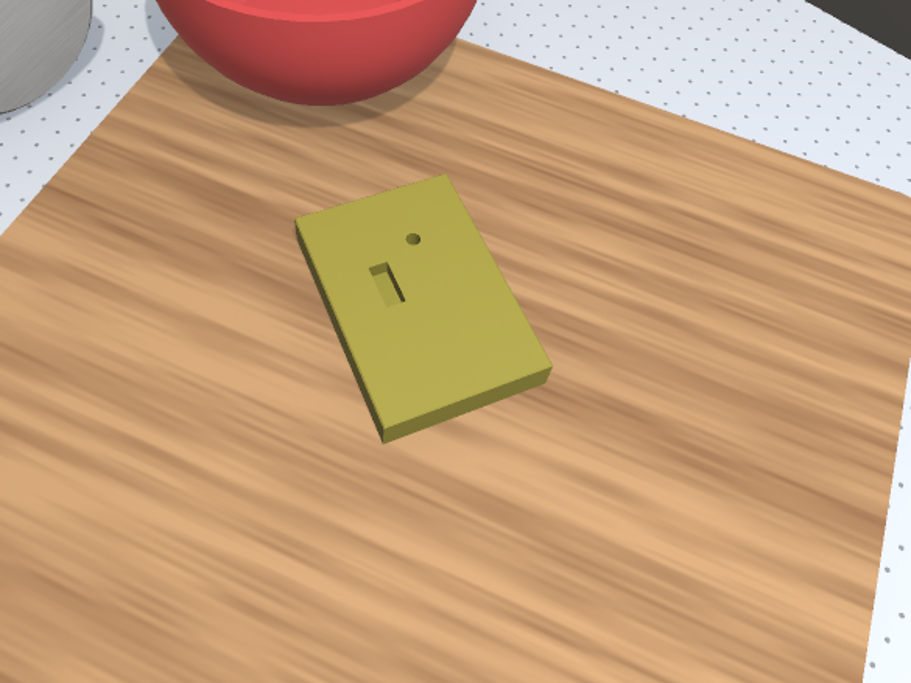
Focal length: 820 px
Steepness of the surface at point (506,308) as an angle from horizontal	0 deg
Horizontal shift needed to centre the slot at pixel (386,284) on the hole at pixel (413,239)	2 cm
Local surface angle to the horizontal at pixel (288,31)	89 deg
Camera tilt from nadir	29 deg
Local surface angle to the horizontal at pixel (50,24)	90 deg
